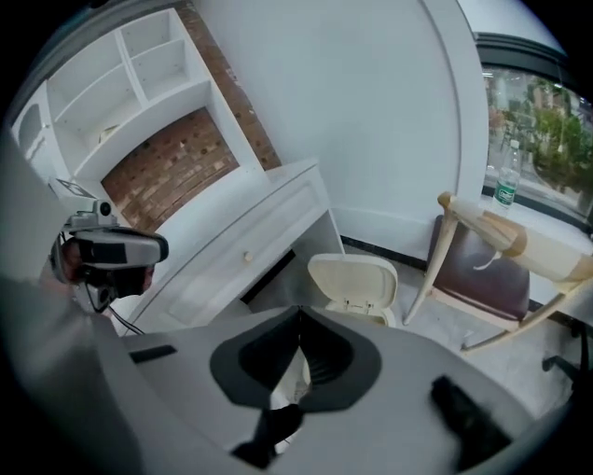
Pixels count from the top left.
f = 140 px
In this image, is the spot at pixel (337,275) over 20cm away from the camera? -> Yes.
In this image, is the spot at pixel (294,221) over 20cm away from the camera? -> Yes.
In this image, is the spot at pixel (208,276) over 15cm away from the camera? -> Yes.
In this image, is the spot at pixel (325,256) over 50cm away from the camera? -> No.
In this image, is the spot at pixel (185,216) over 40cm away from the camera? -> Yes.
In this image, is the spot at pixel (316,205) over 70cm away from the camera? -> No.
